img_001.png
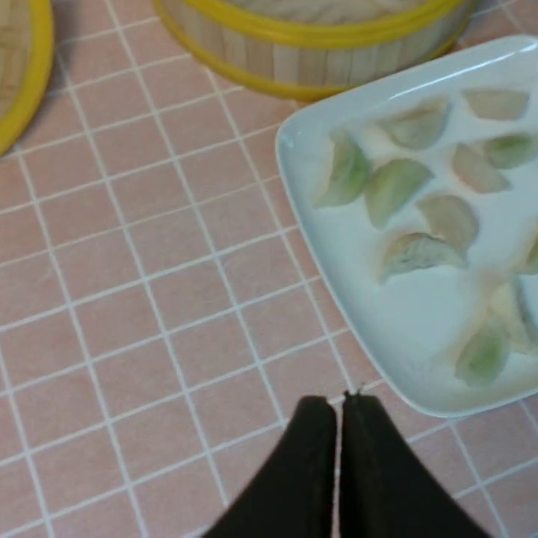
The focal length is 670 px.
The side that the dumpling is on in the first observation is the right.
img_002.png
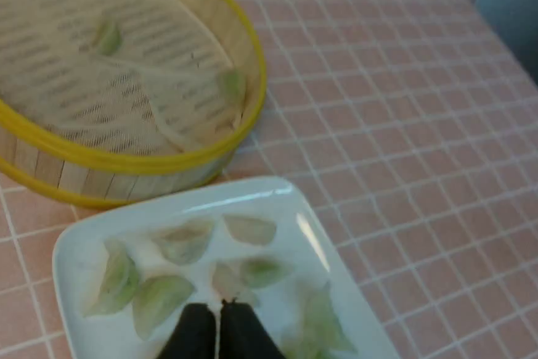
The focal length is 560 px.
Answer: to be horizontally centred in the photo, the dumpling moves right.
